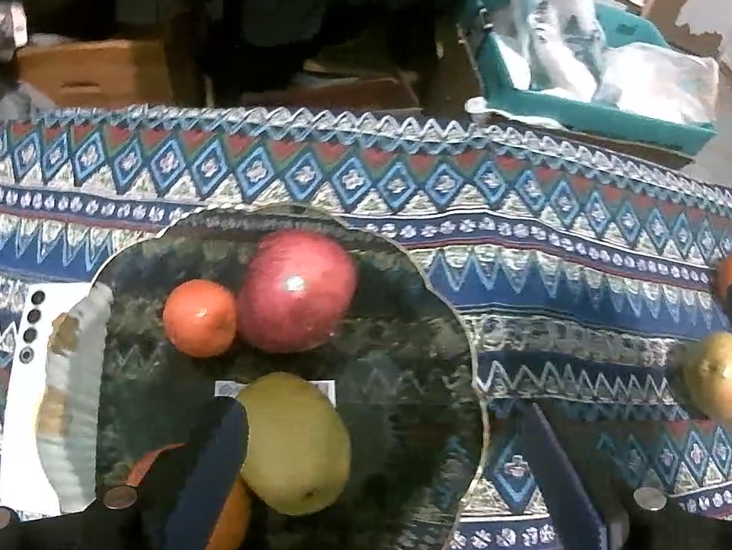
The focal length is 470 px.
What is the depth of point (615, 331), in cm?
31.7
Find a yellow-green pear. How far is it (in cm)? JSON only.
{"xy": [295, 445], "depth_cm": 19.9}
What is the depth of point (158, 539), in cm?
6.5
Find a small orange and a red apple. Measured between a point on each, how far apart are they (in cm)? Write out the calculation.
Small orange: pixel (200, 319), depth ≈ 24.9 cm
Red apple: pixel (299, 292), depth ≈ 23.5 cm
Gap in the image plane ≈ 6.3 cm
Depth gap = 24.9 − 23.5 = 1.4 cm
Straight-line distance = √(gap in the image plane² + depth gap²) = √(6.3² + 1.4²) = 6.5 cm
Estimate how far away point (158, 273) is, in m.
0.290
